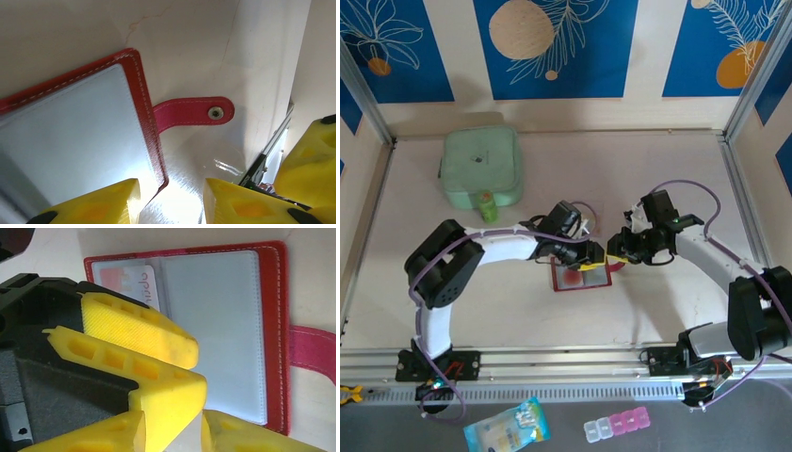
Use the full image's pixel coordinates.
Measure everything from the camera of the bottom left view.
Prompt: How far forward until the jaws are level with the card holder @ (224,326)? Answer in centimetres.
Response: About 7.4 cm.

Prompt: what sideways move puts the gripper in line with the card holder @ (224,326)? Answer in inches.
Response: Maybe 1.1 in to the right.

